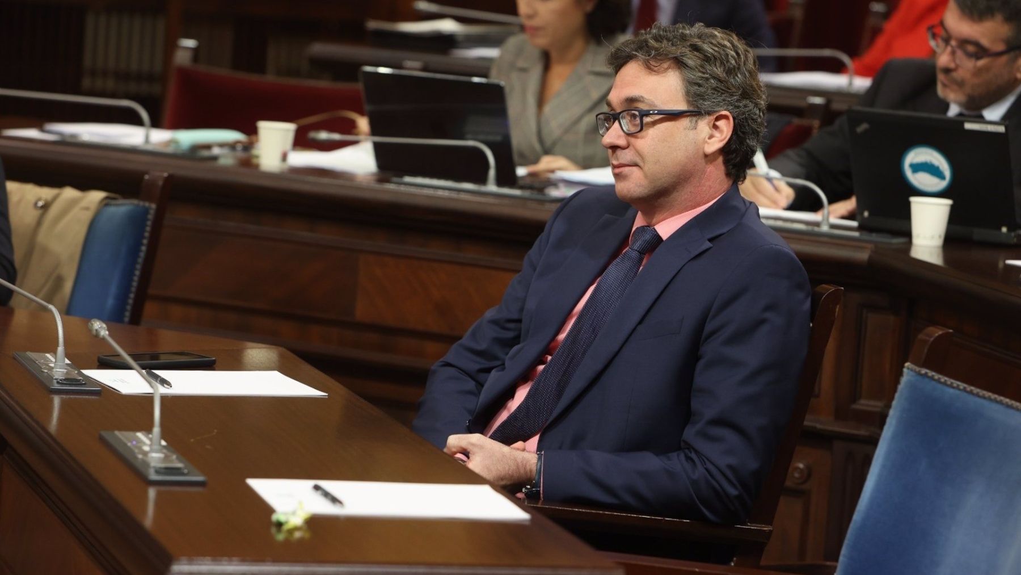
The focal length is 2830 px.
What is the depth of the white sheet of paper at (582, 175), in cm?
638.7
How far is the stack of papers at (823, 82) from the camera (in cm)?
923.4
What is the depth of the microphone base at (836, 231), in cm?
552.0
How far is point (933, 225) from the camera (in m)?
5.461
